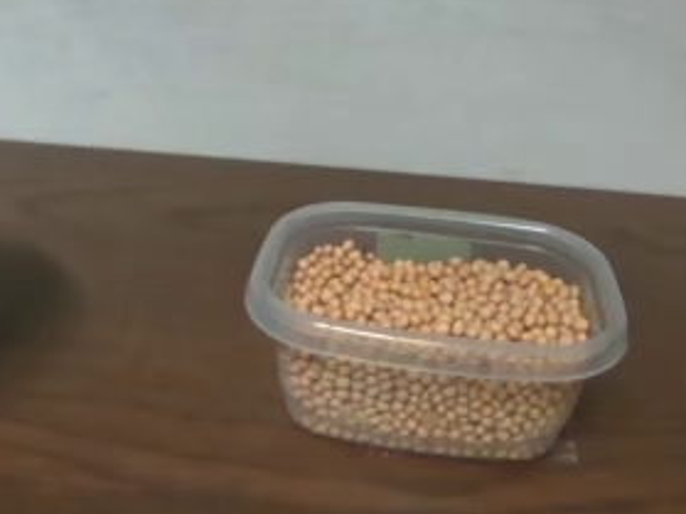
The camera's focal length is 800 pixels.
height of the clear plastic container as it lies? roughly 71 mm
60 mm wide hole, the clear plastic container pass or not no
